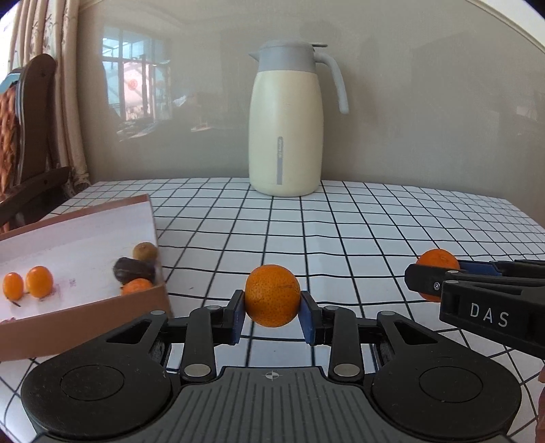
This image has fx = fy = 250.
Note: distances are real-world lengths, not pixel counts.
Straight-line distance, the spot at pixel (x=468, y=283) to the spot at pixel (x=190, y=225): 329 mm.
Seen from the camera, the spot at pixel (x=288, y=248) lies at a depth of 297 mm.
The depth of the spot at pixel (x=310, y=129) is 387 mm.
